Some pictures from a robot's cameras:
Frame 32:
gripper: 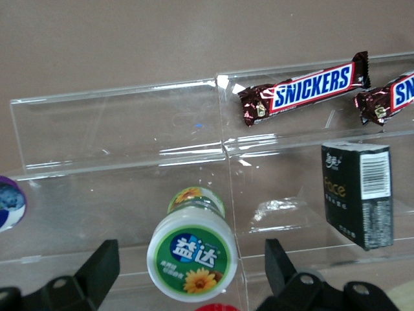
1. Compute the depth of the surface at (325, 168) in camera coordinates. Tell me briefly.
About 215 mm from the camera.
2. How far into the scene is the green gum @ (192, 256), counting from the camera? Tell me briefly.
Approximately 146 mm.
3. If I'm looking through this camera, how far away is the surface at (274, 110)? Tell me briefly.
Roughly 266 mm from the viewpoint.
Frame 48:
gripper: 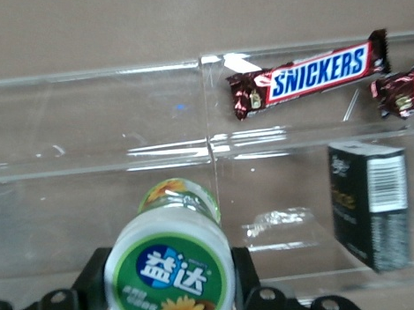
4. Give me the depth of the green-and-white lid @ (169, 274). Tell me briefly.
Its depth is about 132 mm.
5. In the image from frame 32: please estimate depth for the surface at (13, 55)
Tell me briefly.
296 mm, roughly.
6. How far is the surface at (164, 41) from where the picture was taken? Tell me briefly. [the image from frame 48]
Depth: 323 mm.
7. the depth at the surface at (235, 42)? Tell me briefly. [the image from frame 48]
327 mm from the camera.
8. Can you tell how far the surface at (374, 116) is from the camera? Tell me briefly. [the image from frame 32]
Looks like 267 mm.
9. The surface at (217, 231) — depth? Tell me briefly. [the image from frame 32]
Approximately 146 mm.
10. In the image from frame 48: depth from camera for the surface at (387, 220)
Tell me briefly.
205 mm from the camera.
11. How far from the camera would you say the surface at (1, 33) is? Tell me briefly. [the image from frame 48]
The camera is 314 mm from the surface at (1, 33).
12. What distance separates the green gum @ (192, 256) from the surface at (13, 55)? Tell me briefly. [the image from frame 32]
Somewhere around 324 mm.
